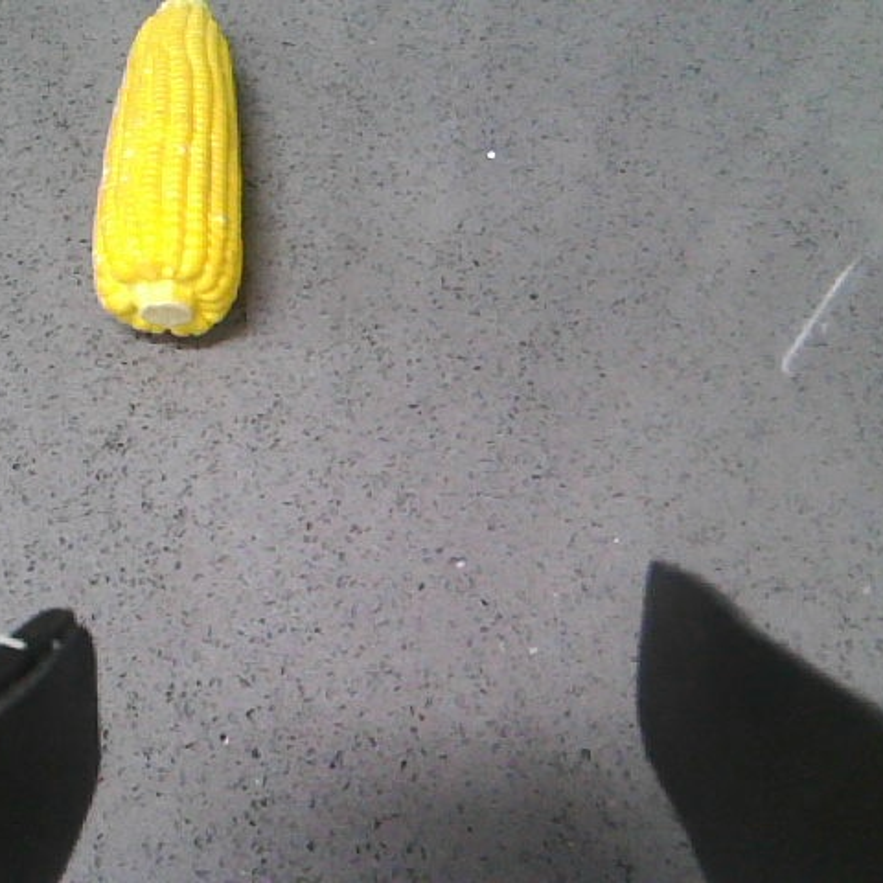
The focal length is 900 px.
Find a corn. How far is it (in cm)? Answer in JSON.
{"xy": [170, 170], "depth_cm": 31.7}
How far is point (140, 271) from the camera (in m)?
0.300
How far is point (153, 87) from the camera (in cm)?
34.4
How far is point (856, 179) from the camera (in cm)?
40.7
